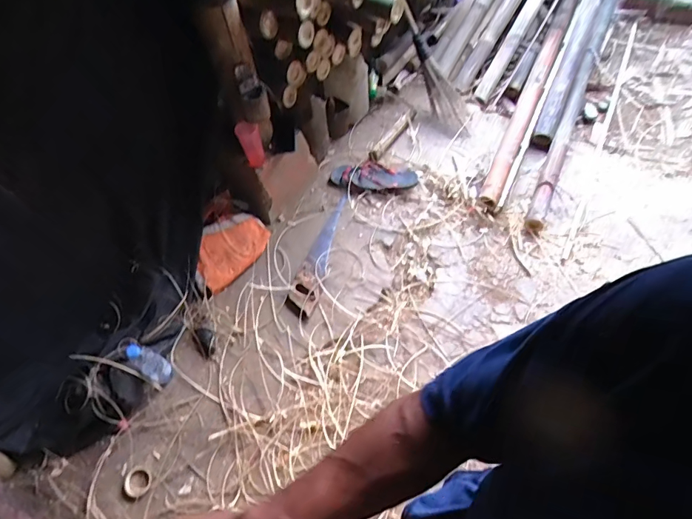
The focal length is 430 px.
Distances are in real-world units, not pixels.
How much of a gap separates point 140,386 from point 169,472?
26.4 centimetres

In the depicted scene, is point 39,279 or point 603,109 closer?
point 39,279

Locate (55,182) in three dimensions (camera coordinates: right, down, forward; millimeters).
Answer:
(-865, -230, 1291)

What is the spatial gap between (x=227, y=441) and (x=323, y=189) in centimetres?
94.0

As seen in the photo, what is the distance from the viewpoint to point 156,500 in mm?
1225

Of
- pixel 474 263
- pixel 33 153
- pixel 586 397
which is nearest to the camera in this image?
pixel 586 397

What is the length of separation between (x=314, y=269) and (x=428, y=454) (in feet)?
3.808

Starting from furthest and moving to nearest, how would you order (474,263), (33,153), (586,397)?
(474,263), (33,153), (586,397)

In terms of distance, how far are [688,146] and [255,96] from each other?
5.895 feet

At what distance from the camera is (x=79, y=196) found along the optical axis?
4.344 ft

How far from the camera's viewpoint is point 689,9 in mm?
2091

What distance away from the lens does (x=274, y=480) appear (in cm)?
122.8

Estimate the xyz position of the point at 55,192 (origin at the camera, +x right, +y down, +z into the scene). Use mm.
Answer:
(-871, -200, 1300)

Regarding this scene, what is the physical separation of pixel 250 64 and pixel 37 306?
3.248ft

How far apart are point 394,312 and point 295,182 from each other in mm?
601

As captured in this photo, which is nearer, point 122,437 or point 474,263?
point 122,437

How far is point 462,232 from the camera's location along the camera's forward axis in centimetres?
161.8

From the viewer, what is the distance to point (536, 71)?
182.1cm

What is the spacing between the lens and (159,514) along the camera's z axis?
1.201m

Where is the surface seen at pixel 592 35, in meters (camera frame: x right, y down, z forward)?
(1.139, -1.033, 2.009)

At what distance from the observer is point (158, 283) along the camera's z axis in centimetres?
144.7

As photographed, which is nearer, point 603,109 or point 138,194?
point 138,194

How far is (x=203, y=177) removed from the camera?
1523mm
